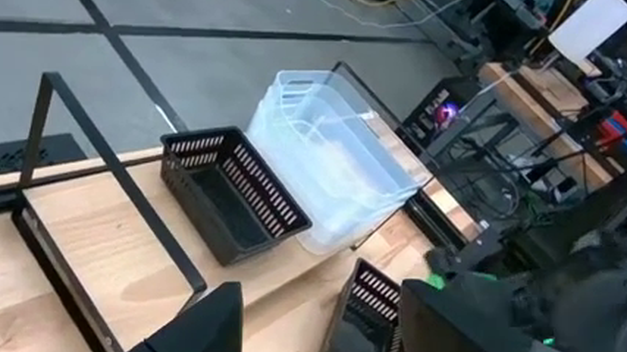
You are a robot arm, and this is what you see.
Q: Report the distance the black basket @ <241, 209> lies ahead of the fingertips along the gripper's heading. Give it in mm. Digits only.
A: 421
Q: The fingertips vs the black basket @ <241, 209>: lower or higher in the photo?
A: Lower
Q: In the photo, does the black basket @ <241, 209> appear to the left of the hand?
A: Yep
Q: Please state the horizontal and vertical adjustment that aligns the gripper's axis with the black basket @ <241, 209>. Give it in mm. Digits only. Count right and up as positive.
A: (-53, -119)
